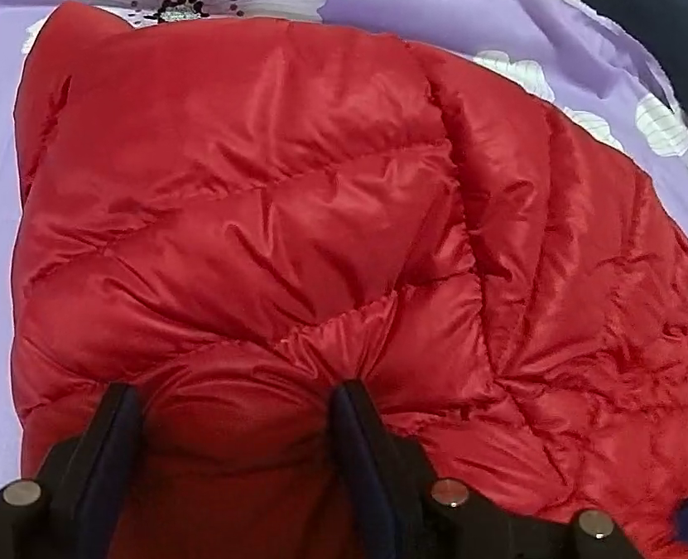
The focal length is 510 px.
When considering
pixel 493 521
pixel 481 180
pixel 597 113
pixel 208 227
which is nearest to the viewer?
pixel 493 521

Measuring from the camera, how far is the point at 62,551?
6.0 cm

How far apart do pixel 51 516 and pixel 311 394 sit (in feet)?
0.203

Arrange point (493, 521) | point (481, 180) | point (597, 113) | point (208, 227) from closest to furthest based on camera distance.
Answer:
point (493, 521), point (208, 227), point (481, 180), point (597, 113)

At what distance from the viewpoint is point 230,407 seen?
0.346ft

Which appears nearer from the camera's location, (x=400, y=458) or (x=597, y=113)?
(x=400, y=458)

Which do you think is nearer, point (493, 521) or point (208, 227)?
point (493, 521)

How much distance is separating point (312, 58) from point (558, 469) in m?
0.129

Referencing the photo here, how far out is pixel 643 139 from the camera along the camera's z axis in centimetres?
44.8

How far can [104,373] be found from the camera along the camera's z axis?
108 mm

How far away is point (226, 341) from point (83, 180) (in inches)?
2.19

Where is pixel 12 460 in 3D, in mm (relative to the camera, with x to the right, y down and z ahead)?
(-119, 69, 151)

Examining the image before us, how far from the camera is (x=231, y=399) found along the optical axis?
106 mm

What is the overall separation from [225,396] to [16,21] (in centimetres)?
37.8

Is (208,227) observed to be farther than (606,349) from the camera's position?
No

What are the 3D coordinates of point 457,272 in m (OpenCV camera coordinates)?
(0.030, -0.002, 0.134)

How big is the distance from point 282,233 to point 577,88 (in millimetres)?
461

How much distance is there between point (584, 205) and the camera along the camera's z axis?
14.6 cm

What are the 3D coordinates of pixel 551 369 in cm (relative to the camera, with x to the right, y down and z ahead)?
(5.9, 2.5, 13.4)

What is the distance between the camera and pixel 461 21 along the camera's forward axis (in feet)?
1.311

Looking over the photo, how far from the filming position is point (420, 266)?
5.17 inches

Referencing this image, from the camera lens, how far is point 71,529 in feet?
0.210

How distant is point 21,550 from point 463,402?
10.2 cm
